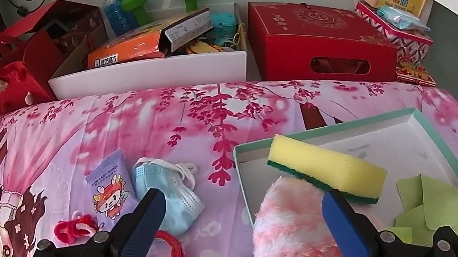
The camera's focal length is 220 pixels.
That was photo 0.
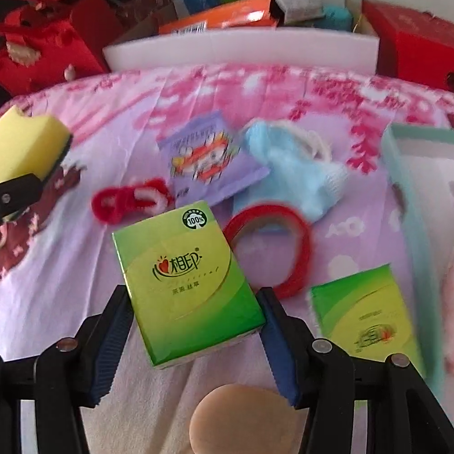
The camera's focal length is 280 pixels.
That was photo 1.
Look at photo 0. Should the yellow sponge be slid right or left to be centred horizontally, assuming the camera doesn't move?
Left
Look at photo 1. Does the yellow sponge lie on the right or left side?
Left
